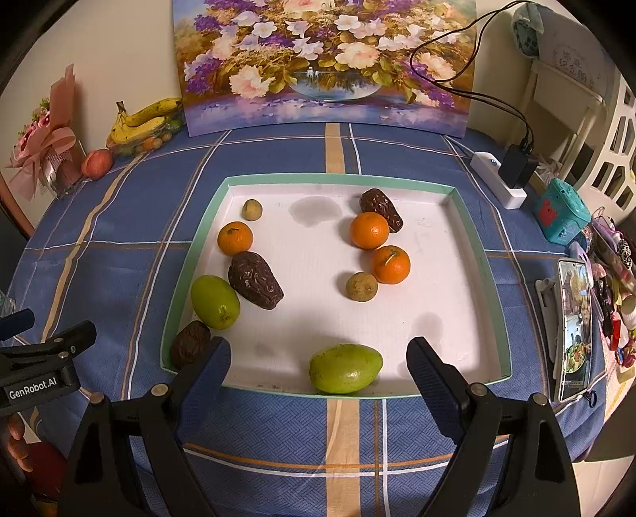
Quick one: depth of the wrinkled brown date at (x=255, y=279)? No need to be exact. Use a full sentence.
=> The z-distance from the camera to the wrinkled brown date at (x=255, y=279) is 195 millimeters.
how far apart the wrinkled brown date at (x=255, y=279) and the white tray at (x=469, y=255)
No need to be exact. Use a full sentence.
=> Taking depth into account, the wrinkled brown date at (x=255, y=279) and the white tray at (x=469, y=255) are 219 millimeters apart.
Roughly how far is the point at (x=439, y=319) from the point at (x=334, y=125) in the actual scene? No need to be exact. Use a full sentence.
=> The estimated distance from the point at (x=334, y=125) to the point at (x=439, y=319) is 377 millimeters.
closer to camera: the point at (x=148, y=154) or the point at (x=311, y=66)? Use a full sentence.
=> The nearer to the camera, of the point at (x=148, y=154) and the point at (x=311, y=66), is the point at (x=311, y=66).
How much extra distance from the camera does the white tray at (x=469, y=255) have compared with the point at (x=262, y=362)? No need to be exact. Use a full sentence.
=> The extra depth of the white tray at (x=469, y=255) over the point at (x=262, y=362) is 42 millimeters.
Of the point at (x=439, y=319) and the point at (x=460, y=171), which sits deeper in the scene? Use a full sentence.
=> When the point at (x=439, y=319) and the point at (x=460, y=171) are compared by camera distance, the farther is the point at (x=460, y=171).
